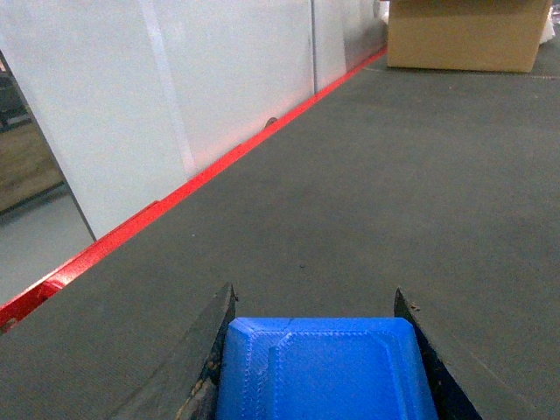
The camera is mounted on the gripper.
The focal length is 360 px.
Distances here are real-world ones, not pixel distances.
A straight line from the spot at pixel (x=280, y=100) to the spot at pixel (x=411, y=101) would be 36 cm long.
A straight line from the spot at pixel (x=153, y=377) to the spot at pixel (x=205, y=366) would be 1 cm long.
A straight line from the spot at pixel (x=170, y=58) to the spot at pixel (x=292, y=386) would be 67 cm long.
The estimated depth of the spot at pixel (x=411, y=101) from the camera is 96 cm.
